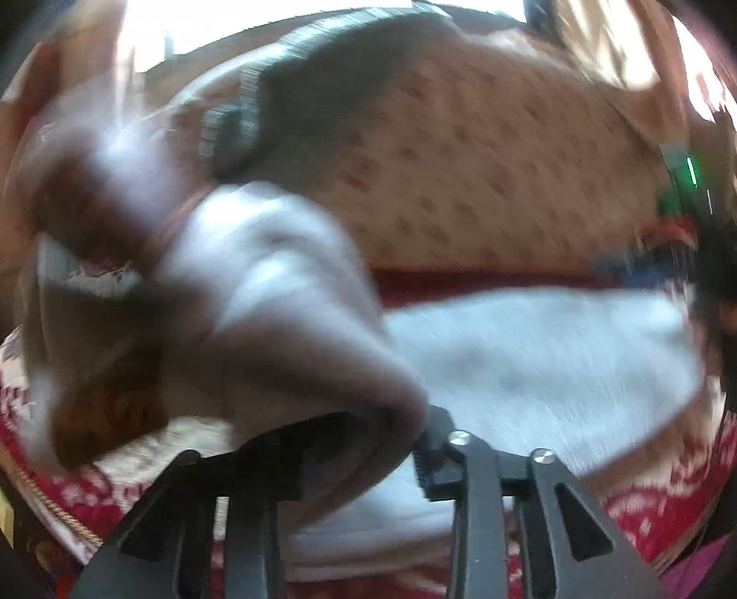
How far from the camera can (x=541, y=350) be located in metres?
0.232

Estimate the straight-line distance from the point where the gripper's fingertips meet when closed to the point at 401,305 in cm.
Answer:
30.9

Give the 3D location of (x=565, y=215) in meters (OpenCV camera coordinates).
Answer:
(0.403, -0.191, 0.447)

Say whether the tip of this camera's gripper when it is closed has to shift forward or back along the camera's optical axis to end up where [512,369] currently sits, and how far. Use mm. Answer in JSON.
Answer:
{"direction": "forward", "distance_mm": 97}

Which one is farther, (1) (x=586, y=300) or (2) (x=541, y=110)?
(2) (x=541, y=110)

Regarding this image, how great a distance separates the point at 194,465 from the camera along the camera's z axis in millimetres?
64

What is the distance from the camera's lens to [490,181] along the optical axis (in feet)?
1.469

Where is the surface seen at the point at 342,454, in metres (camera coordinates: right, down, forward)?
(-0.008, 0.045, 0.081)

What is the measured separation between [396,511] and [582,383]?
193 millimetres

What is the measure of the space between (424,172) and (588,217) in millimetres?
375

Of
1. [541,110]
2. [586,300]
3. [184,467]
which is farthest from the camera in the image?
[541,110]

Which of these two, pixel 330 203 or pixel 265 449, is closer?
pixel 265 449

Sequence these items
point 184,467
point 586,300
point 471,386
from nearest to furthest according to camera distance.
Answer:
point 184,467, point 471,386, point 586,300

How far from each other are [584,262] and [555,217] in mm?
115

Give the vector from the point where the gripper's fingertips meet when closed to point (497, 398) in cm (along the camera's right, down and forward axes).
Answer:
(11.1, 4.0, 8.3)

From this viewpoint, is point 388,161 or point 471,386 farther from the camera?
point 388,161

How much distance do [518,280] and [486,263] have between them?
0.067m

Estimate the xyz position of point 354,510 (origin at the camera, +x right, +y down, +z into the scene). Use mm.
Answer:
(-8, 131, 153)

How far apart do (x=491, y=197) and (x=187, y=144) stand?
637 mm

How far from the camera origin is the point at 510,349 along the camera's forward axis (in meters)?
0.242

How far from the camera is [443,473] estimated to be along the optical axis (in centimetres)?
6.7

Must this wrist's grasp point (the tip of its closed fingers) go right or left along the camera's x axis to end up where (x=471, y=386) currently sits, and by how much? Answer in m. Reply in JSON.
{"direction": "right", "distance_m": 0.090}

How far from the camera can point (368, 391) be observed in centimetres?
7.3

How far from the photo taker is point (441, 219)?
0.458m

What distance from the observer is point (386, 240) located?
1.524ft

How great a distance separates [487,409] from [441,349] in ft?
0.227

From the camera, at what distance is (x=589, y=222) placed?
1.455ft
